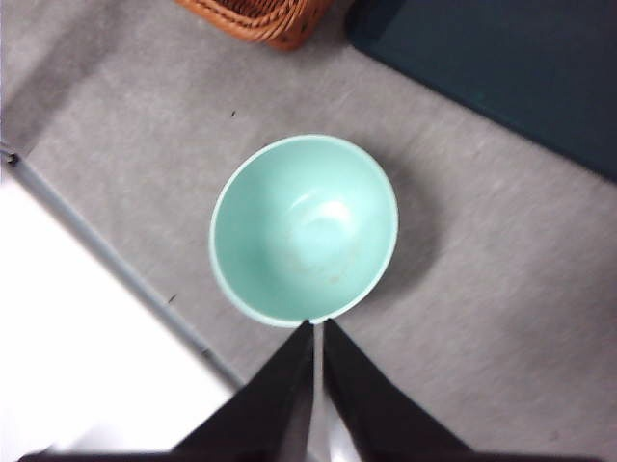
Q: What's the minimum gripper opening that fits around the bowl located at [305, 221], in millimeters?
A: ~122 mm.
